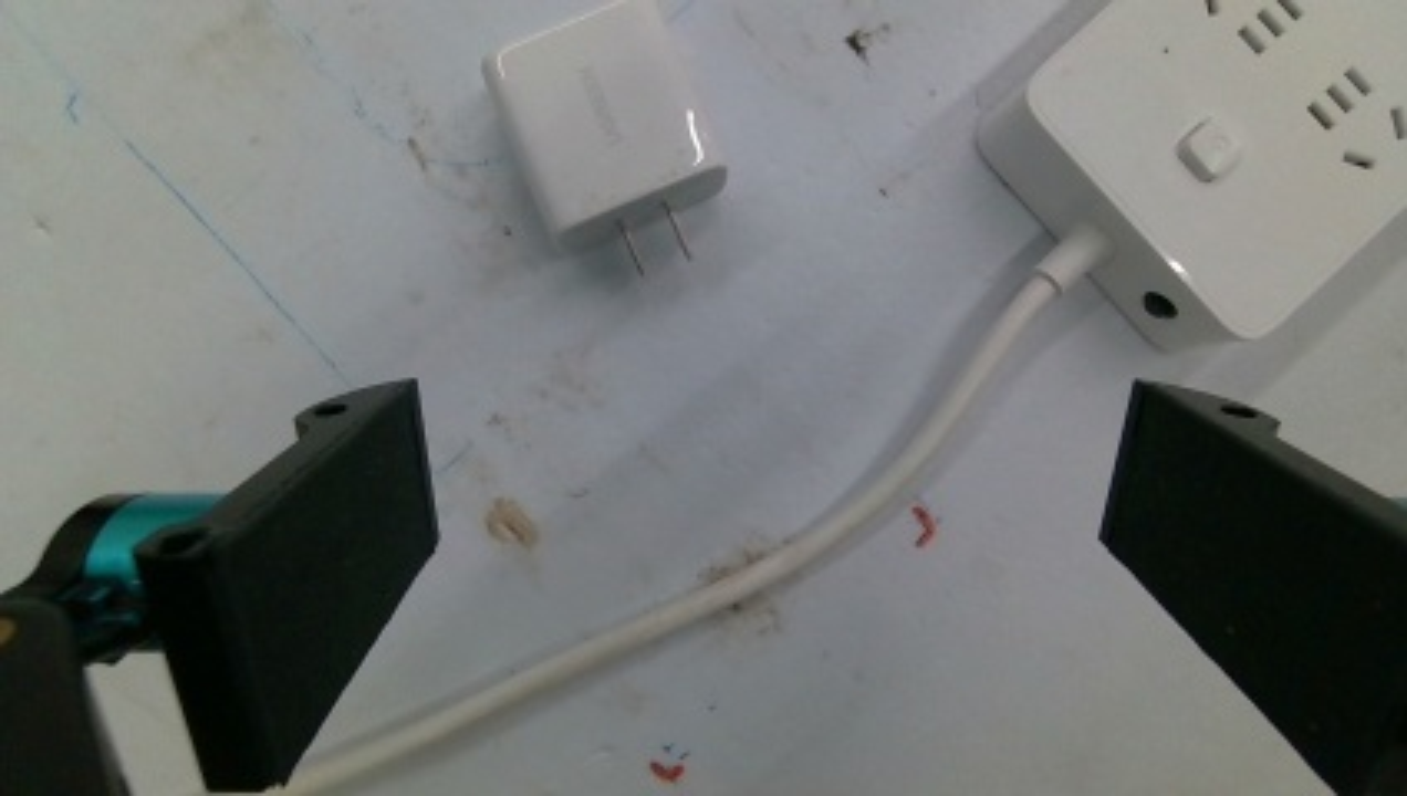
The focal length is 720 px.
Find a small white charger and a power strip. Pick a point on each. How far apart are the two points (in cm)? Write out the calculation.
Small white charger: at (589, 81), depth: about 17.3 cm
Power strip: at (1199, 134), depth: about 17.3 cm
Gap across the image: about 14.8 cm
Depth gap = 17.3 - 17.3 = 0.0 cm
Total distance = sqrt(gap across the image^2 + depth gap^2) = sqrt(14.8^2 + 0.0^2) = 14.8 cm
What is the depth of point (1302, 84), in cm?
17.6
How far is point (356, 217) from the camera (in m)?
0.197
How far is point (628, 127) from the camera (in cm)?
17.2
